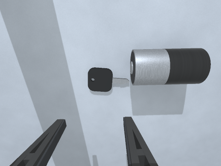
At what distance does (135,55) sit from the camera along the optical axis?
3.87 inches

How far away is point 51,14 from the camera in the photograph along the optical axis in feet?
0.370

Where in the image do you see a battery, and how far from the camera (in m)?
[169,66], 0.096 m

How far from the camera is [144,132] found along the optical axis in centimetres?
16.3

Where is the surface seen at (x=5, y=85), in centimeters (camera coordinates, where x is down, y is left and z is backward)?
(0.3, 11.6, -14.1)

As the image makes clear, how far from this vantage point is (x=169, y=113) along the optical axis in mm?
151

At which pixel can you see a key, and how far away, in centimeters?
(103, 79), 13.2 centimeters

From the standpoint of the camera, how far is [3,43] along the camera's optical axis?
123 mm

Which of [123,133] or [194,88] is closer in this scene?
[194,88]

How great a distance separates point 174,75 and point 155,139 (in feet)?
0.359

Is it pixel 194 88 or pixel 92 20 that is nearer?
pixel 92 20

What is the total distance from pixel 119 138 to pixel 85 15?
151 millimetres

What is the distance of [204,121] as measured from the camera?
0.507 feet

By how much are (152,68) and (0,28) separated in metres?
0.143

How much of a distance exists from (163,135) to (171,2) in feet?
0.513

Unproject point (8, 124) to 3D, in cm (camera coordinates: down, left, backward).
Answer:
(5.3, 12.9, -16.1)

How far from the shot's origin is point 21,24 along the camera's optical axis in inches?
4.60

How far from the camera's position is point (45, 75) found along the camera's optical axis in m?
0.135
